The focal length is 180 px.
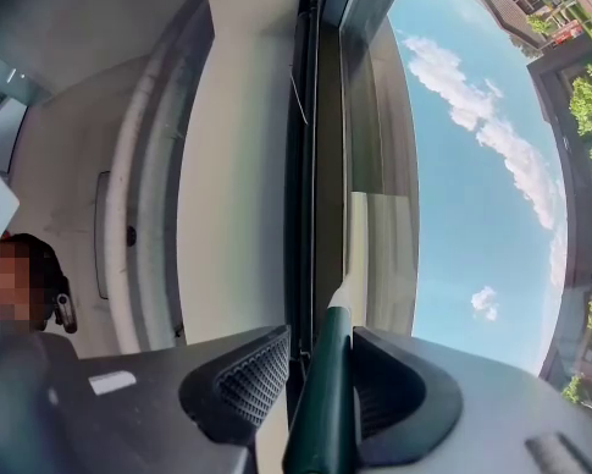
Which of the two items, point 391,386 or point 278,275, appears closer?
point 391,386

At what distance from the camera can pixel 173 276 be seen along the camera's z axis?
58.2 centimetres

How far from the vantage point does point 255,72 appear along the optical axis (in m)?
0.383

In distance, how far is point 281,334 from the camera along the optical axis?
0.093 meters

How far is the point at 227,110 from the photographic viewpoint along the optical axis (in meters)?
0.382

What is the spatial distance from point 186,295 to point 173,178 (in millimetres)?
416

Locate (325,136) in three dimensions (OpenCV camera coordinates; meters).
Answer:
(0.043, -0.162, 0.272)

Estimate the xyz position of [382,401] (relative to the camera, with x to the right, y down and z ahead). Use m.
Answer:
(0.034, 0.071, 0.057)

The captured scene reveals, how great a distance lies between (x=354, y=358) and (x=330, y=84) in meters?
0.394

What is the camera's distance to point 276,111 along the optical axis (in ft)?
1.270

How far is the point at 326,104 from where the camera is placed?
273mm

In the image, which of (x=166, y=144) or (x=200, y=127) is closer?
(x=200, y=127)

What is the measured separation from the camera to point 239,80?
0.382 meters

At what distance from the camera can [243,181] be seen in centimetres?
38.5

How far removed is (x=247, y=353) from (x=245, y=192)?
1.167 ft

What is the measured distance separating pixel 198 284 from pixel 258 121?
380 millimetres

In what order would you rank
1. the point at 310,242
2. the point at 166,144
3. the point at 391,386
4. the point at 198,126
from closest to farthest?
the point at 391,386 → the point at 310,242 → the point at 198,126 → the point at 166,144

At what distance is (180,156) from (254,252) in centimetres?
48.5

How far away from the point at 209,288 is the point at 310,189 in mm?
300

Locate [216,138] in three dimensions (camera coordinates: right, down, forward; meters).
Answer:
(-0.183, -0.218, 0.382)

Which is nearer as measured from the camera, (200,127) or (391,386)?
(391,386)

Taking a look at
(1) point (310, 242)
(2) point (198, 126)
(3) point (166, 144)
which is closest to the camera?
(1) point (310, 242)

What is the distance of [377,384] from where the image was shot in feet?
0.206
